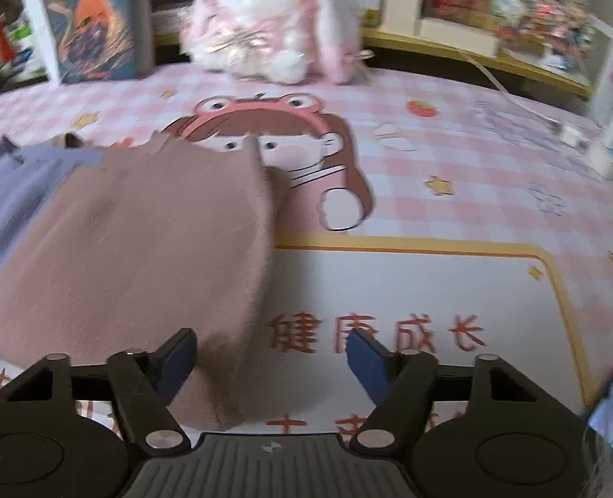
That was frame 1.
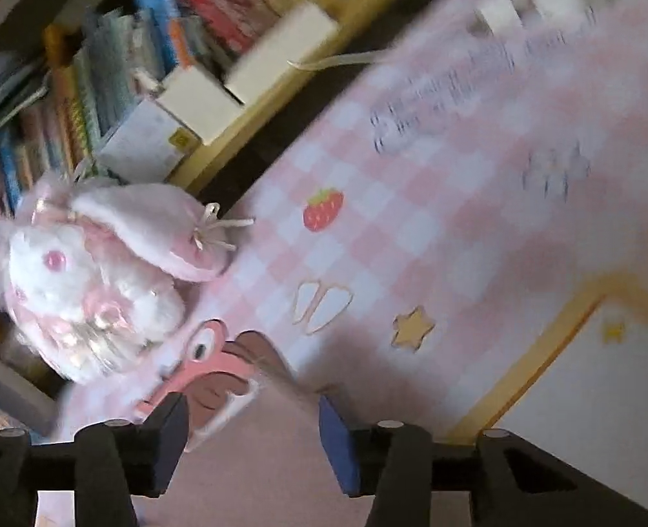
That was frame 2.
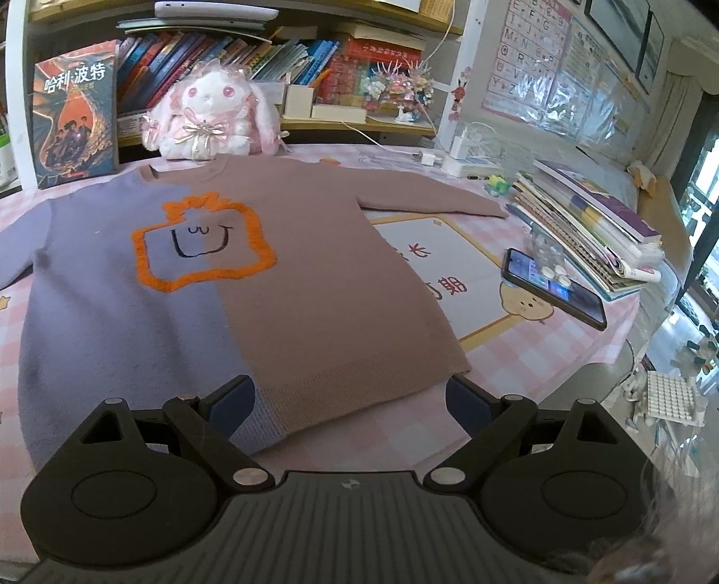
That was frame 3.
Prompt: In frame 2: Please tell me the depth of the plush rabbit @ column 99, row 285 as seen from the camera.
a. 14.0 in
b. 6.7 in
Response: a

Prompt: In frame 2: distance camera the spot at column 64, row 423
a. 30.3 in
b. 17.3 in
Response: b

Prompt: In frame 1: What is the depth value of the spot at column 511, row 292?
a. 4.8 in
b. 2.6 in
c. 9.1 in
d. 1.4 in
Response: c

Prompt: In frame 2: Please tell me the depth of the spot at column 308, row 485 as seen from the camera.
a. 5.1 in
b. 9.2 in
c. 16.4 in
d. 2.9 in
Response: b

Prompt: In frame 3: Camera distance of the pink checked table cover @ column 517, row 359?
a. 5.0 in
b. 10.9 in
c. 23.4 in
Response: b

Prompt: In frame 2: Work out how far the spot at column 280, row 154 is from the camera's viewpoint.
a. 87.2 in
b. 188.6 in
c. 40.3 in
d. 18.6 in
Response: d

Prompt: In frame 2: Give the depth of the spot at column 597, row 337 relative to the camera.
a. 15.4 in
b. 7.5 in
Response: b

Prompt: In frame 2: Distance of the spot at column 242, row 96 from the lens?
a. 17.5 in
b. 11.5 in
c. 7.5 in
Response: a

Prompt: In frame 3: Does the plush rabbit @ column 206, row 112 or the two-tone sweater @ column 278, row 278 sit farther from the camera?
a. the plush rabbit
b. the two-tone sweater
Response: a

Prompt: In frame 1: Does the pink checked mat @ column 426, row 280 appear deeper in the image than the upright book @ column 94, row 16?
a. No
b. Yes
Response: a

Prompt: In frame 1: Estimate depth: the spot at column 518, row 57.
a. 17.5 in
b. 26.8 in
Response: a

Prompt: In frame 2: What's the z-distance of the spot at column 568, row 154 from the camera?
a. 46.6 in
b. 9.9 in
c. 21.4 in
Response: b

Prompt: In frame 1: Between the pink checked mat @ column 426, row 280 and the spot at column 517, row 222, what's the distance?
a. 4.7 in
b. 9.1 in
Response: a

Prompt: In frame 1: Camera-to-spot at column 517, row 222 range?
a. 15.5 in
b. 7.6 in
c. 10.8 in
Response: c

